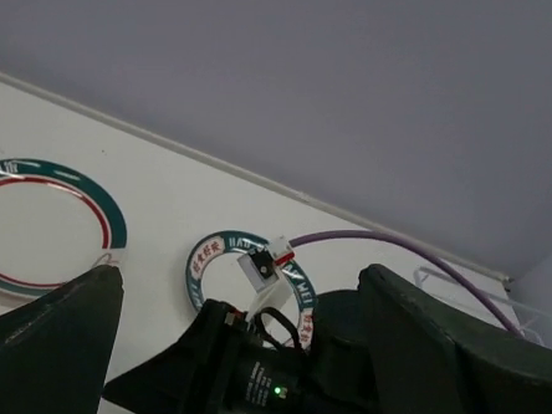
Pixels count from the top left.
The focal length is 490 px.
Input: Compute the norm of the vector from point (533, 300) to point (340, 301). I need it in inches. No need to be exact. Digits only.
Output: 34
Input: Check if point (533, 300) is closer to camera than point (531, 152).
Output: No.
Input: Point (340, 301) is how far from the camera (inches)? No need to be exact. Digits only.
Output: 13
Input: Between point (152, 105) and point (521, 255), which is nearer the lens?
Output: point (152, 105)
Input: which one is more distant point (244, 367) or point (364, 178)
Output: point (364, 178)
